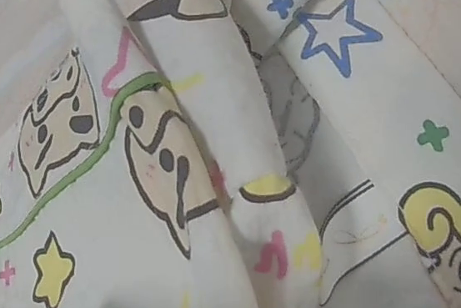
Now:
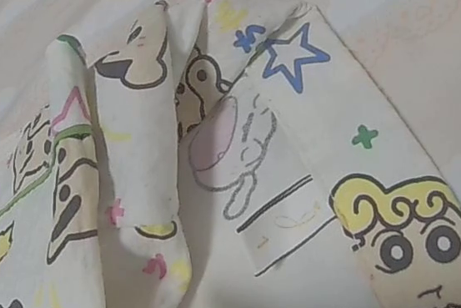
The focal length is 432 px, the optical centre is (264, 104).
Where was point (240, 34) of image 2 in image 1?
moved
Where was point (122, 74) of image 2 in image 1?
moved
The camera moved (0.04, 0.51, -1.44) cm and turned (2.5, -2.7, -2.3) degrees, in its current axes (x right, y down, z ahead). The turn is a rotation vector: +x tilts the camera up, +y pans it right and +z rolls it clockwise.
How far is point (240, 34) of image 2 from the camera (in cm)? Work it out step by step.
Match in image 1: it moved, so can't triangulate
Depth ≈ 15.4 cm
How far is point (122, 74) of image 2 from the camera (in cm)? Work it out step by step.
Match in image 1: it moved, so can't triangulate
Depth ≈ 14.0 cm
